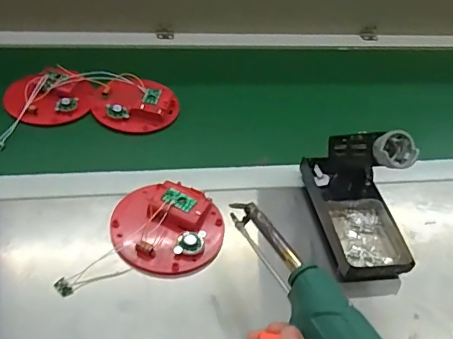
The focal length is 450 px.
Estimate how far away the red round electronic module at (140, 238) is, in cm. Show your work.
Opposite edges: (55, 282), (218, 253)
True size ≈ 17.2 cm
Size in the image = √((218 - 55)² + (282 - 253)²) = 166 px
Distance from the camera = focal length · true size / size in the image = 450 · 17.2 / 166 = 46.6 cm
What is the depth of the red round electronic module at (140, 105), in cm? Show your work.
Opposite edges: (92, 96), (178, 115)
True size ≈ 12.2 cm
Size in the image = √((178 - 92)² + (115 - 96)²) = 88 px
Distance from the camera = focal length · true size / size in the image = 450 · 12.2 / 88 = 62.4 cm
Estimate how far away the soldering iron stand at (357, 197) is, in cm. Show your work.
Opposite edges: (359, 133), (359, 282)
True size ≈ 16.0 cm
Size in the image = 282 - 133 = 149 px
Distance from the camera = focal length · true size / size in the image = 450 · 16.0 / 149 = 48.3 cm
